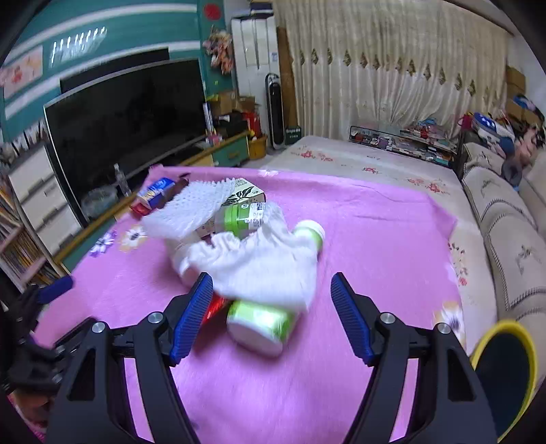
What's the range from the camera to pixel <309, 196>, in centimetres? 35 cm.
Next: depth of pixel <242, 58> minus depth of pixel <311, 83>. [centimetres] -37 cm.
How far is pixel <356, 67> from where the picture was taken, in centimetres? 185 cm.
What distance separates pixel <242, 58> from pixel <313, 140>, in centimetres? 131 cm.
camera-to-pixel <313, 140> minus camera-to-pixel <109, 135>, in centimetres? 114 cm.
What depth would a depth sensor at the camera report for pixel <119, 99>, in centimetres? 105 cm.
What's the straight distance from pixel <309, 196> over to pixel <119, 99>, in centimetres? 164 cm.
